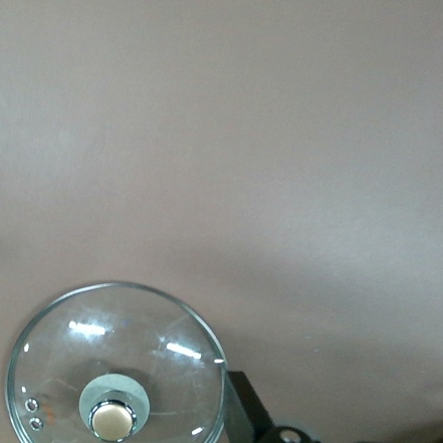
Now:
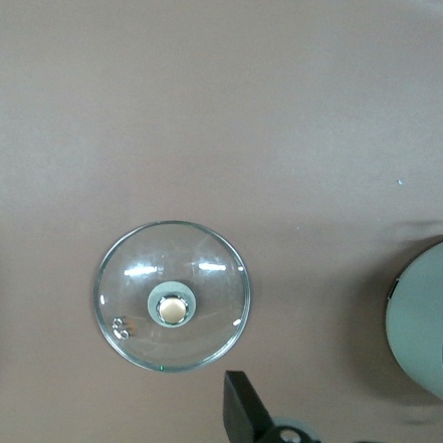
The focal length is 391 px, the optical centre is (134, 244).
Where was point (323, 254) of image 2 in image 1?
[337, 394]
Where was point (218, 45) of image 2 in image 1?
[293, 70]
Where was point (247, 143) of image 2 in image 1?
[288, 216]
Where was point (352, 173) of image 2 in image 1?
[409, 300]
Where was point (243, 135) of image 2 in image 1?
[286, 203]
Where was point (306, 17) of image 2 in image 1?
[423, 74]
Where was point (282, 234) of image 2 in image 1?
[293, 352]
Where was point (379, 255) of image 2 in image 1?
[407, 418]
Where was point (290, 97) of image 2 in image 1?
[364, 174]
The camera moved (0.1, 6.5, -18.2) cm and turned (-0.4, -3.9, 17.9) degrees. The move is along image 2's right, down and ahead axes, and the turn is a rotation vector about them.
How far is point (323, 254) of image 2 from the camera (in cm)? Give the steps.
Same point in image 1: (337, 394)
Lens distortion: small
Without the rotation = (337, 394) rotated by (0.4, 3.9, -17.9) degrees = (409, 321)
Disparity in x = 409 − 323 = 86 px
Pixels from centre = 409 − 134 = 275 px
Depth = (focal length × move right − pixels from centre × move ahead) / disparity = (391 × 0.1 − 275 × (-18.2)) / 86 = (39.1 − (-5005)) / 86 = 5044.1 / 86 = 58.7 cm
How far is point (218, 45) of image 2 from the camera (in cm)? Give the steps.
Same point in image 1: (293, 70)
Lens distortion: small
Without the rotation = (293, 70) rotated by (0.4, 3.9, -17.9) degrees = (261, 16)
Disparity in x = 261 − 218 = 43 px
Pixels from centre = 261 − 134 = 127 px
Depth = (focal length × move right − pixels from centre × move ahead) / disparity = (391 × 0.1 − 127 × (-18.2)) / 43 = (39.1 − (-2311.4)) / 43 = 2350.5 / 43 = 54.7 cm
